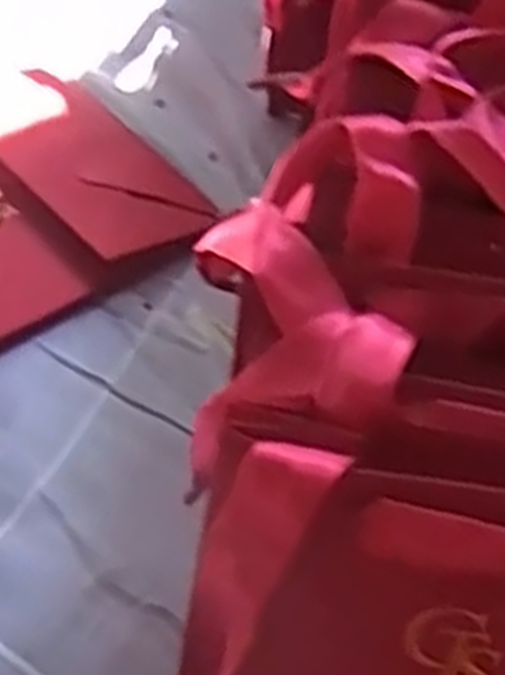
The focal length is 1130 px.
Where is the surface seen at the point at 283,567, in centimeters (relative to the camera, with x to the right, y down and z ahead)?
(0.7, 5.4, 26.0)

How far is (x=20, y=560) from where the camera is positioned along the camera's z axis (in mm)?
386

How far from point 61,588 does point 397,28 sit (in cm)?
21.4

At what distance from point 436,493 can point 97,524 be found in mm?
169

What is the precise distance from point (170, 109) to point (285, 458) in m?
0.340

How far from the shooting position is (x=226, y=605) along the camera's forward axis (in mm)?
270

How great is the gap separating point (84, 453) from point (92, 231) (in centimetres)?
10.5

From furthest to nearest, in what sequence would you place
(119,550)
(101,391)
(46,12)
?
(46,12)
(101,391)
(119,550)

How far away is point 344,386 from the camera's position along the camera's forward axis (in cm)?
27.9

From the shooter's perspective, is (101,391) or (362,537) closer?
(362,537)

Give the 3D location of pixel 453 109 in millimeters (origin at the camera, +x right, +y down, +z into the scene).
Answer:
(58, -65, 339)

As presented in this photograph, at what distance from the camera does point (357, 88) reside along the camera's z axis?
1.240ft

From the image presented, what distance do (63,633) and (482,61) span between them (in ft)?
0.742

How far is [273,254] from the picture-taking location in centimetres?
30.4

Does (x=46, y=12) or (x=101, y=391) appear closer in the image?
(x=101, y=391)

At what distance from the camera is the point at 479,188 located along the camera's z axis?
320mm

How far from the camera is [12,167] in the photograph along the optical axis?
503 millimetres

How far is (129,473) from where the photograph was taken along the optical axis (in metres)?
0.409

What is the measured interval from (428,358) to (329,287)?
1.34 inches

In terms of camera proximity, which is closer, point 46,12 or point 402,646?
point 402,646

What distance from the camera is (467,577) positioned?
0.867ft

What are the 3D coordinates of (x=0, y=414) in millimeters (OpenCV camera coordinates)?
(-97, 29, 429)

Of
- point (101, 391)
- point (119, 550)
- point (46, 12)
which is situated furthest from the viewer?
point (46, 12)
